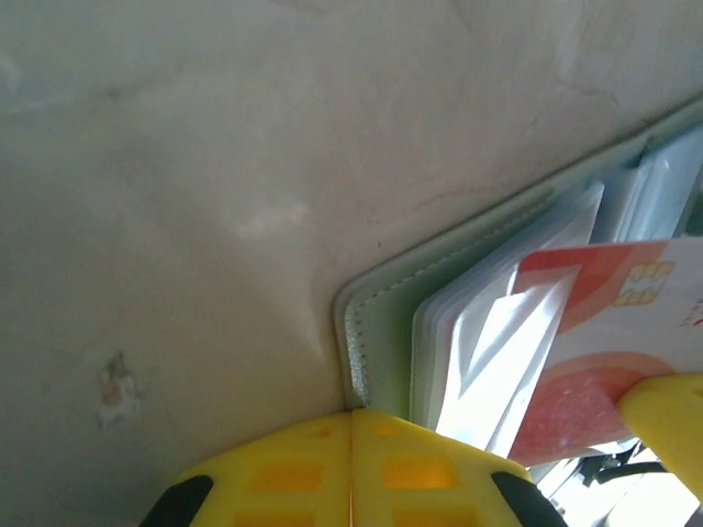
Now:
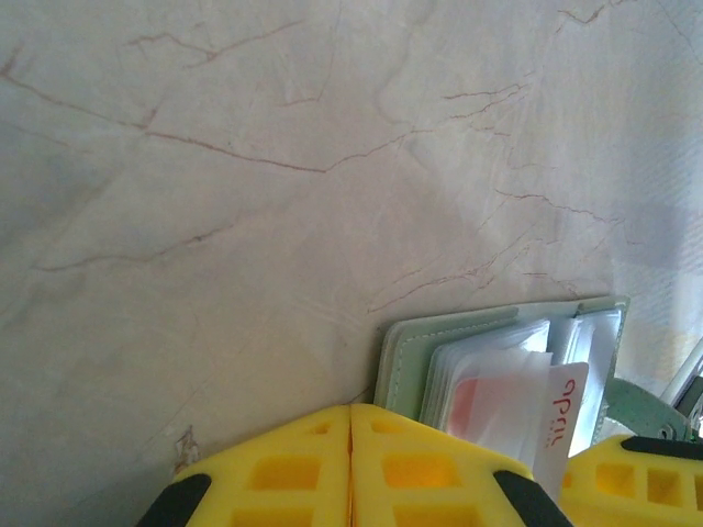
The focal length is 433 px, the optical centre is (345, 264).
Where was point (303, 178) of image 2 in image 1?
[287, 17]
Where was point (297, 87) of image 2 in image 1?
out of view
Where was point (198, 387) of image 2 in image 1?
[128, 305]
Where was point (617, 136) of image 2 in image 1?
out of view
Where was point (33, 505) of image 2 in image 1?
out of view
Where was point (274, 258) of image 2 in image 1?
[238, 138]
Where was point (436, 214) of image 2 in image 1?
[475, 101]
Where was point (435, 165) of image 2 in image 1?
[484, 28]
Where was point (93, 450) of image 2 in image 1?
out of view
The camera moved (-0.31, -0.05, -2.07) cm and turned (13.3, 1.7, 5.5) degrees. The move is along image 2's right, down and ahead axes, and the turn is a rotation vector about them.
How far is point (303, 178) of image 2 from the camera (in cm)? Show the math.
In image 1: (287, 17)
Lens distortion: small
Without the rotation = (287, 17) rotated by (-13.3, -1.7, -5.5) degrees = (263, 142)
Shift in x = 263 - 303 = -40 px
Pixels from centre = 263 - 345 = -82 px
Depth = (focal length × move right - pixels from centre × move ahead) / shift = (433 × (-0.31) - (-82) × (-2.07)) / (-40) = (-134.23 - 169.74) / (-40) = -303.97 / (-40) = 7.6 cm
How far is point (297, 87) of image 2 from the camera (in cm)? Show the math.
In image 1: out of view, so can't triangulate
Depth ≈ 7.0 cm
